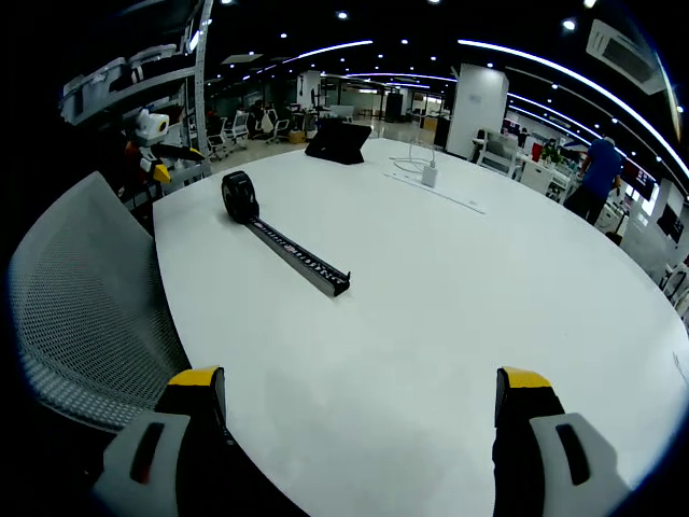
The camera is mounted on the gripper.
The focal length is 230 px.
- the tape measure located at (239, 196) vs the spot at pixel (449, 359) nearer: the spot at pixel (449, 359)
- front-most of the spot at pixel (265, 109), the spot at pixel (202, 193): the spot at pixel (202, 193)
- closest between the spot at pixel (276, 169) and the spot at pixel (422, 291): the spot at pixel (422, 291)
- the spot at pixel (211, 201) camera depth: 463 mm
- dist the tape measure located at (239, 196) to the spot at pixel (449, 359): 392 mm
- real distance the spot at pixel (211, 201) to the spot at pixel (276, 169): 245 mm
